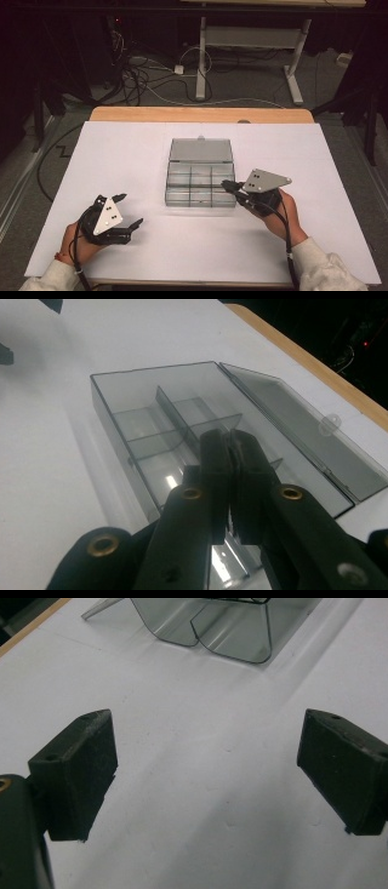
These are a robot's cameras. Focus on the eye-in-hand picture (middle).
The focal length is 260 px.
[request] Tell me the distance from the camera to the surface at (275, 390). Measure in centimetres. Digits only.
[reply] 33.8
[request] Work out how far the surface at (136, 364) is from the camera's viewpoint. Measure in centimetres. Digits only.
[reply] 31.7
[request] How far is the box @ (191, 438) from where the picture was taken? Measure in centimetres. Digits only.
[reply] 22.6
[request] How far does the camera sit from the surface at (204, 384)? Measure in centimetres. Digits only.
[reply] 28.3
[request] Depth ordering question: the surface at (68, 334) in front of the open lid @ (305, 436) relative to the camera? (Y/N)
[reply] N.
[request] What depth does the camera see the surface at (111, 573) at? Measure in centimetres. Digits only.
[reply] 5.2
